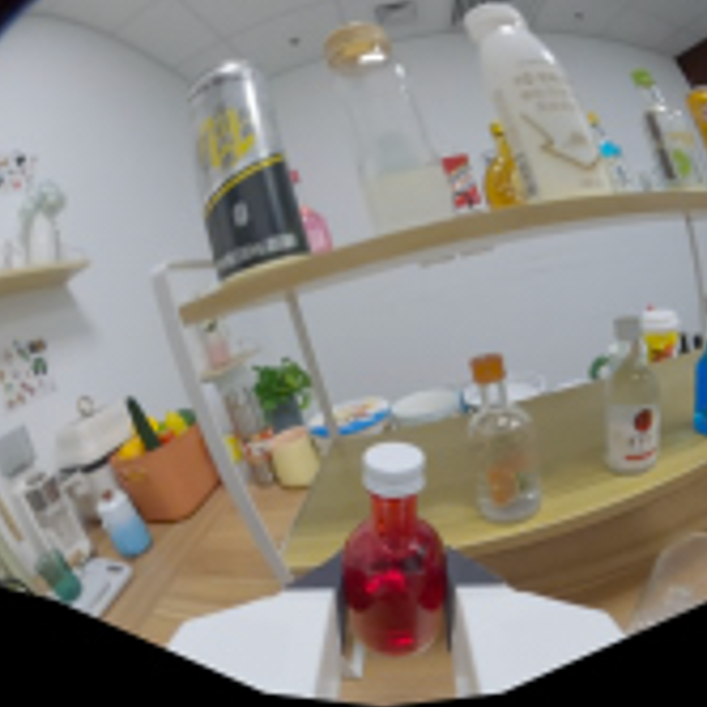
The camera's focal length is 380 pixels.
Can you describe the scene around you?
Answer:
I'm facing a two-level wooden shelf with a white frame, holding bottles, a can and other containers. To the left is a wooden counter with an orange-brown basket of produce, a green plant and various containers. The walls behind are pale, and there are ceiling panels above.
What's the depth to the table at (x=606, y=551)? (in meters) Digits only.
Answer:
0.275
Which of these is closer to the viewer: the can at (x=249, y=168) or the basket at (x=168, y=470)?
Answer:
can
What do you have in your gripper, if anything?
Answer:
A small clear bottle of red liquid with a white cap is between my gripper's jaws.
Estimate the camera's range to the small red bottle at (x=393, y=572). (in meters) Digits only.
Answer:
0.094
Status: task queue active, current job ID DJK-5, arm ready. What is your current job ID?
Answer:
DJK-5
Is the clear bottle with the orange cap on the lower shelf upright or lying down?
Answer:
Upright.
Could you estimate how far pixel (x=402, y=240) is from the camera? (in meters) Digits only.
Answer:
0.154
